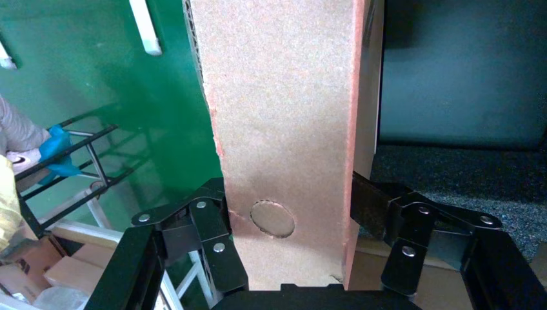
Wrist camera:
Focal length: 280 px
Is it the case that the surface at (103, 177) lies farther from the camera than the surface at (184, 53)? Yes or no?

yes

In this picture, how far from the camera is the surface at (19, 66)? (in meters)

1.372 meters

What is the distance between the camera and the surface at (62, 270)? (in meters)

1.125 meters

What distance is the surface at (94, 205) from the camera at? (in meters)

1.594 meters

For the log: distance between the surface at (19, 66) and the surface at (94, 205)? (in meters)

0.785 meters

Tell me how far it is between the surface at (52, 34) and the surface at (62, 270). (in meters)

0.983 meters

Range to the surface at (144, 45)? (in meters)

1.028 meters

